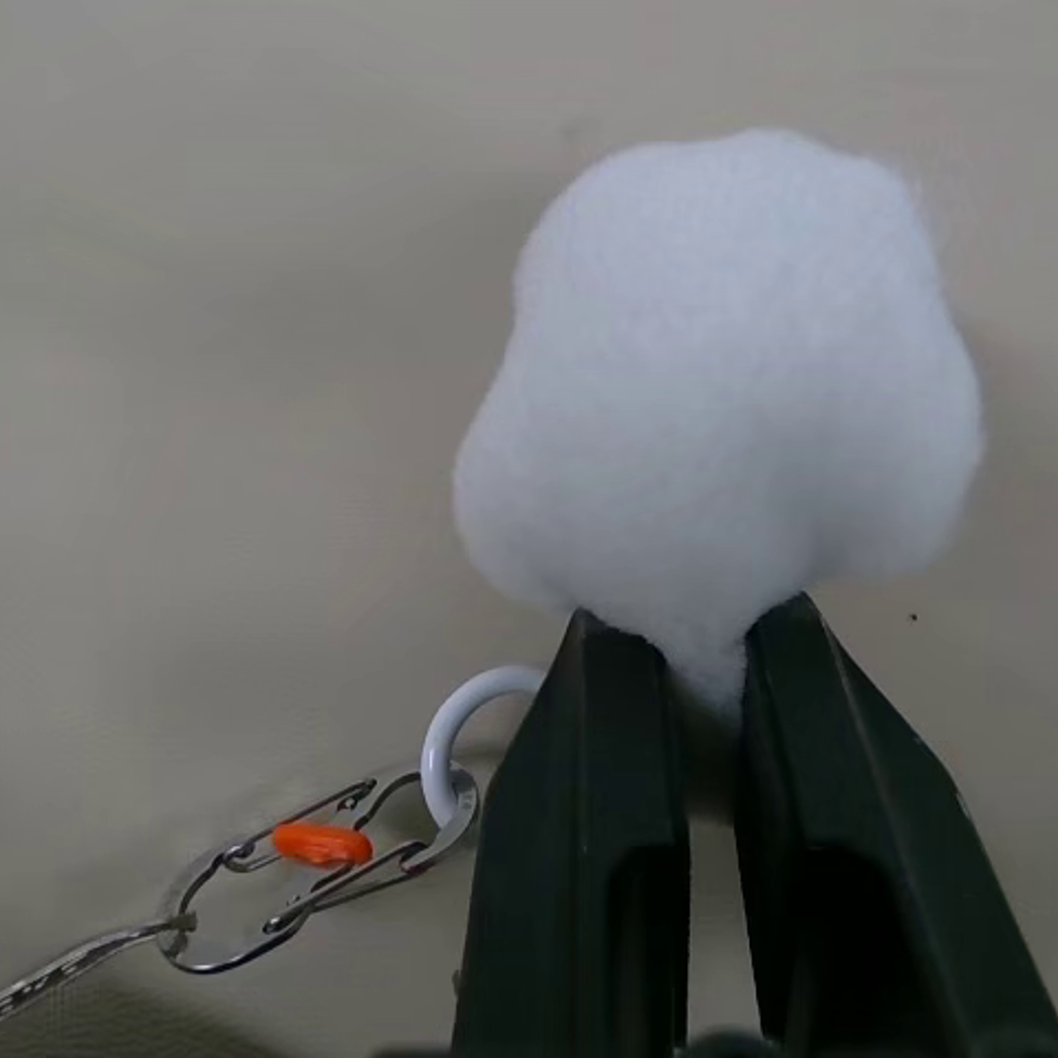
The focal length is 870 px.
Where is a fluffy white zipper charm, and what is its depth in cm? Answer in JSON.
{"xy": [719, 400], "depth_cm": 6.8}
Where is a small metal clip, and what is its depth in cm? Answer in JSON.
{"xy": [322, 849], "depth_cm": 9.5}
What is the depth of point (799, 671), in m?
0.067
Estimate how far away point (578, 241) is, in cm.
7.5
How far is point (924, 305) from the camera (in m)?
0.076
